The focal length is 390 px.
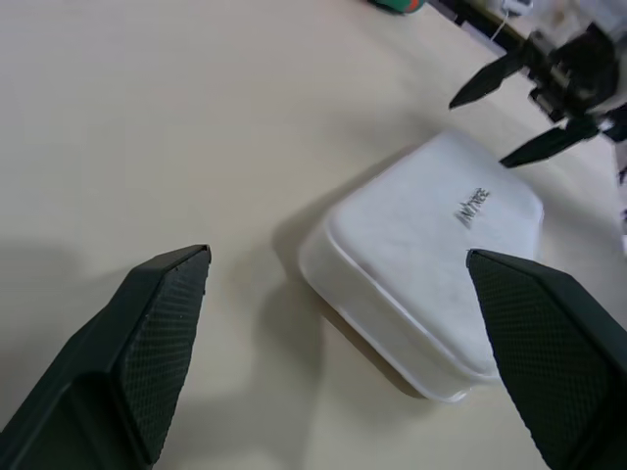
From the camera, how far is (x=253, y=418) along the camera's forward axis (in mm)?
113

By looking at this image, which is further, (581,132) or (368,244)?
(581,132)

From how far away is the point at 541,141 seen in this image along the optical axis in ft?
0.858

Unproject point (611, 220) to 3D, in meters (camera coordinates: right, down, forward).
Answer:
(0.291, -0.016, 0.371)

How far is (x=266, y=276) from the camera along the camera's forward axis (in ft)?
0.473

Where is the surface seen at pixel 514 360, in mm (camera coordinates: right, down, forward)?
(42, 26, 79)

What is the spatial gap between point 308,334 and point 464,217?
9.1 centimetres

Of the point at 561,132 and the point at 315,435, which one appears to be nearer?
the point at 315,435

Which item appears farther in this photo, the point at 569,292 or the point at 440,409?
the point at 440,409

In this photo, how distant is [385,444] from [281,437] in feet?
0.122

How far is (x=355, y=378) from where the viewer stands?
13.7cm

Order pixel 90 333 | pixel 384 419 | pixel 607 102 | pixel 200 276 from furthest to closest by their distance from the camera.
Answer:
pixel 607 102 > pixel 384 419 > pixel 200 276 > pixel 90 333

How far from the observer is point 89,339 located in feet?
0.198

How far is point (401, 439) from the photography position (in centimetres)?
13.1

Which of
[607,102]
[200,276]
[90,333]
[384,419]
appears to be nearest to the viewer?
[90,333]

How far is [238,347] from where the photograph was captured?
0.409ft

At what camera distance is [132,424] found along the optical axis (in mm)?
61

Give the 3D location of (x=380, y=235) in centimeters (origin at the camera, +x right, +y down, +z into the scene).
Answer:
(2.5, 0.0, 14.2)

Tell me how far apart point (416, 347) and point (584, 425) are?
0.072 metres

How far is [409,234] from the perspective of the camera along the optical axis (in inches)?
5.90
